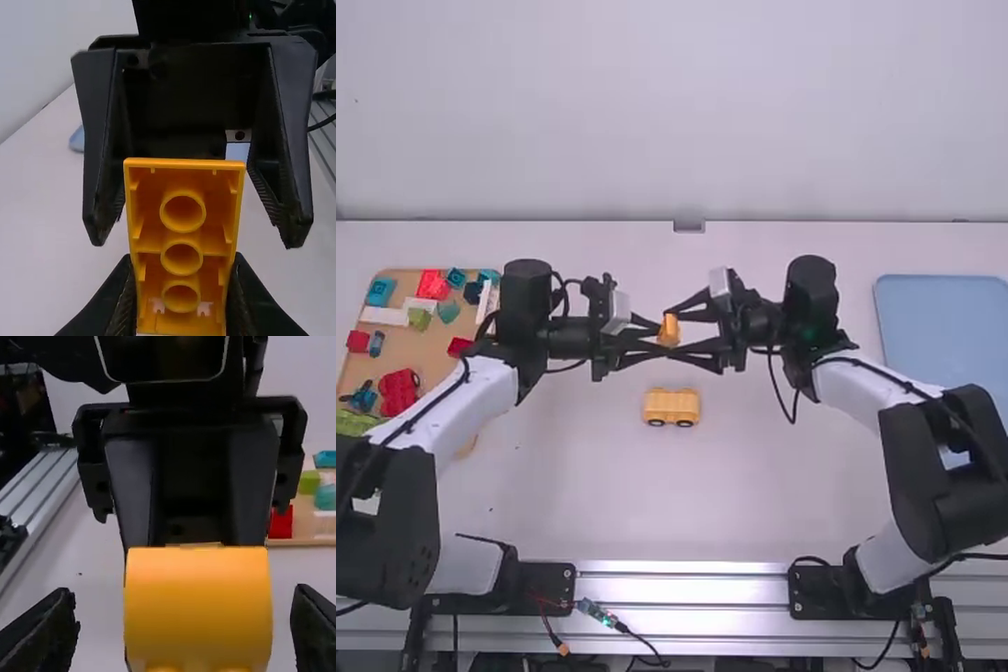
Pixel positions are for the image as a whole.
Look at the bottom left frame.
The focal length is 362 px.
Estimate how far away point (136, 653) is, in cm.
7.9
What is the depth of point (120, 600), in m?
0.432
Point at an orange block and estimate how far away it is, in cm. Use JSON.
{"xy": [199, 590], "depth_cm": 7.6}
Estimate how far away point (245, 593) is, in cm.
7.6
